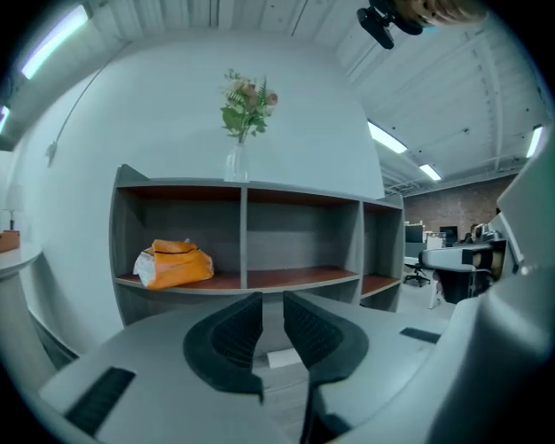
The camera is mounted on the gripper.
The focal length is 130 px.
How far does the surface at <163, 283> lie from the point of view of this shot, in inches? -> Looks like 7.5 in.
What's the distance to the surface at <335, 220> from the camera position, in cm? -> It's about 43.7 cm away.
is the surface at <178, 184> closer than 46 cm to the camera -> yes
